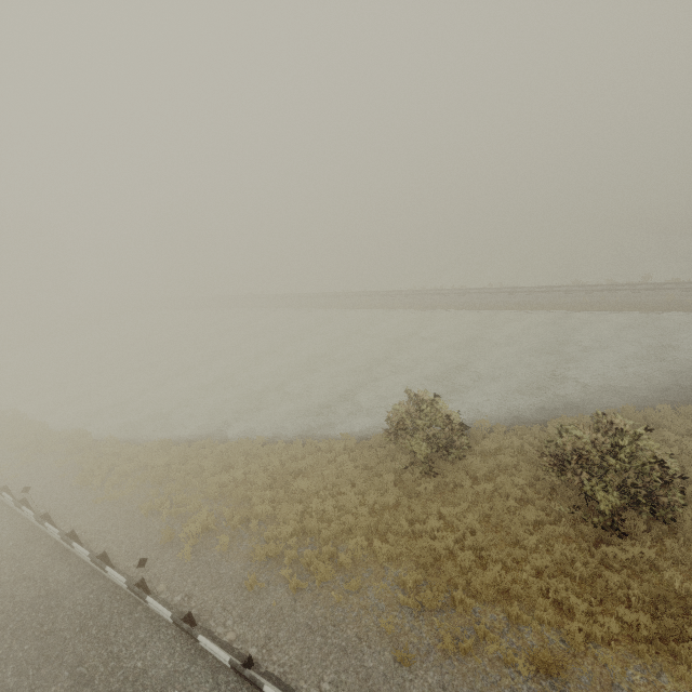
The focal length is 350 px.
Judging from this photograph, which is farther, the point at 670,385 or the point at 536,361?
the point at 536,361

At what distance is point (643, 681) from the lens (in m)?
6.76

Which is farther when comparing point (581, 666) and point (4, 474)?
point (4, 474)

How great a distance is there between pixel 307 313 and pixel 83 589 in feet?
106

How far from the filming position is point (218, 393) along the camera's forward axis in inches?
925

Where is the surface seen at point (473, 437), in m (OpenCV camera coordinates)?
(5.27, 3.79, 14.35)

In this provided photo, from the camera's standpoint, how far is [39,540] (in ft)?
40.9

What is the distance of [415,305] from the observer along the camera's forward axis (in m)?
33.7

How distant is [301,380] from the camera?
2325 cm

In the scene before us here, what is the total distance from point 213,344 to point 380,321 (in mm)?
16972

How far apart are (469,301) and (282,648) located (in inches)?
1130

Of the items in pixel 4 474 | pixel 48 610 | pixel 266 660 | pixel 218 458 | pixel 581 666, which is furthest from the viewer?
pixel 4 474

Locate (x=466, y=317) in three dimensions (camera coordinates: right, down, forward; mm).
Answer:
(10393, -2470, 29828)

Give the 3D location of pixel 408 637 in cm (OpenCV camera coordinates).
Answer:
(144, 677, 804)

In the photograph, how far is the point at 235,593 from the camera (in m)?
9.68

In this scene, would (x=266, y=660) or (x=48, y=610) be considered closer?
(x=266, y=660)

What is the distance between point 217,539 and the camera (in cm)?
1151

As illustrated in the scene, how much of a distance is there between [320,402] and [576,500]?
12.7 meters

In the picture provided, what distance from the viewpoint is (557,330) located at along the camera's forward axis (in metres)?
24.0

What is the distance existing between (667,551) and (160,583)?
1412cm

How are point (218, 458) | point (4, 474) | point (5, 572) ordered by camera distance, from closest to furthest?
point (5, 572), point (218, 458), point (4, 474)
